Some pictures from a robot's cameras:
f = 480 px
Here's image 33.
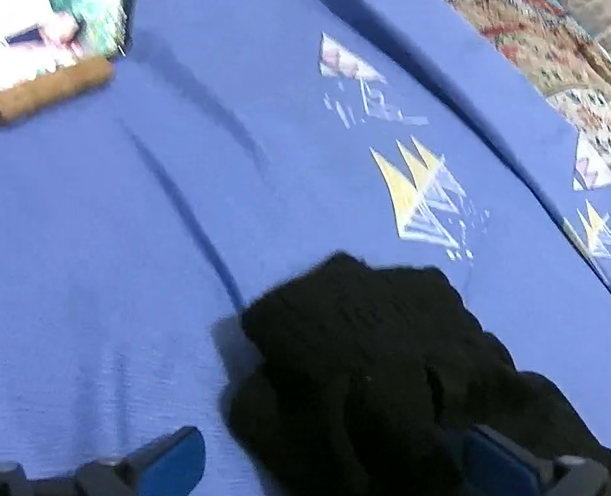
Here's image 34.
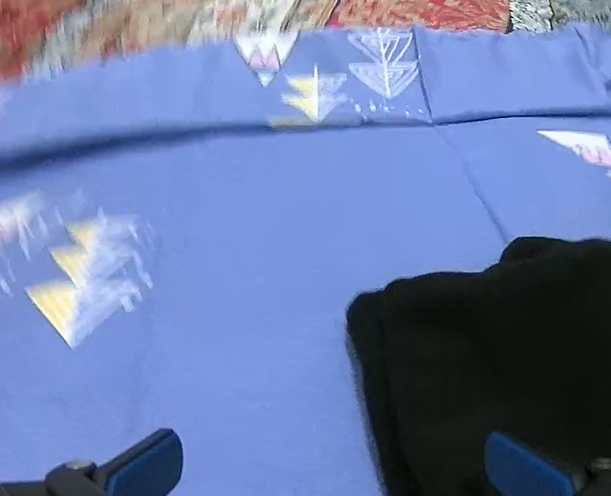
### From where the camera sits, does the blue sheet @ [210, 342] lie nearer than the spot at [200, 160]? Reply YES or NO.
YES

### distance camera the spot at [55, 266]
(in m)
Approx. 0.359 m

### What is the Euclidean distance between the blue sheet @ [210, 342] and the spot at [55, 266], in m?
Approx. 0.170 m

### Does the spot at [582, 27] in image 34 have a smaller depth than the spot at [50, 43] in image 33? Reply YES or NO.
NO

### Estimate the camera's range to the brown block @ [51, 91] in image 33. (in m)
Approx. 0.224 m

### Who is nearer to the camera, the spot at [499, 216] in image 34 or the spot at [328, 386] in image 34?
The spot at [328, 386] in image 34

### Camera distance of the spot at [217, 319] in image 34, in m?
Approx. 0.304 m

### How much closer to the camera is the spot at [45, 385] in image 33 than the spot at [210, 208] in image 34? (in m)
0.262 m

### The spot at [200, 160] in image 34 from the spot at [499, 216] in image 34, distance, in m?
Approx. 0.284 m

